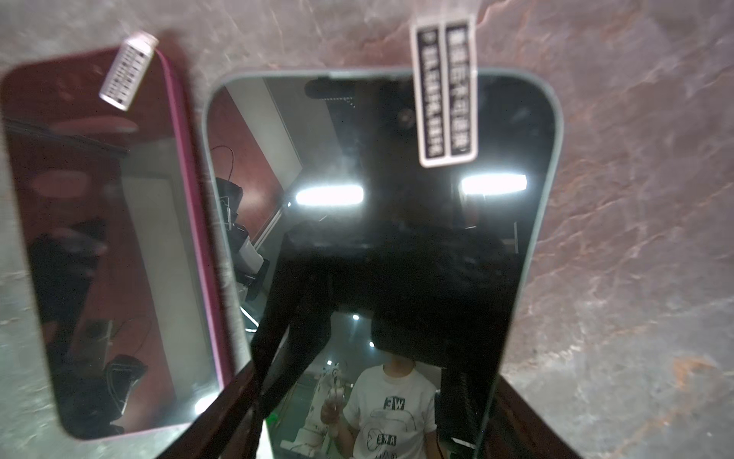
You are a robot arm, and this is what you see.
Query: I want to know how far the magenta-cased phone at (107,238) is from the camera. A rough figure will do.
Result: 10 centimeters, roughly.
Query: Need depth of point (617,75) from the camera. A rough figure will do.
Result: It's 12 centimeters away.
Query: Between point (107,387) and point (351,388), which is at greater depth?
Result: I'd go with point (107,387).
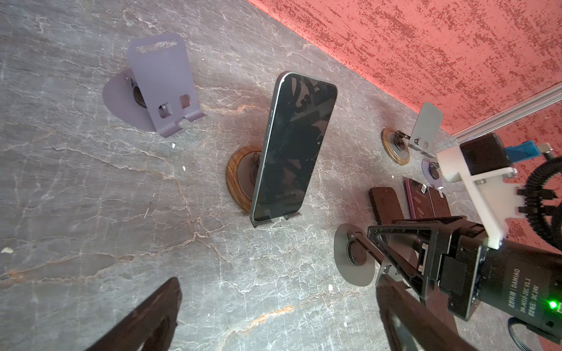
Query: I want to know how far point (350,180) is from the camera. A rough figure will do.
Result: 36 centimeters, roughly.
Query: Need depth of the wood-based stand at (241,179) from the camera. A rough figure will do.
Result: It's 25 centimeters away.
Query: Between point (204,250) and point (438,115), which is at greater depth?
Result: I'd go with point (438,115).
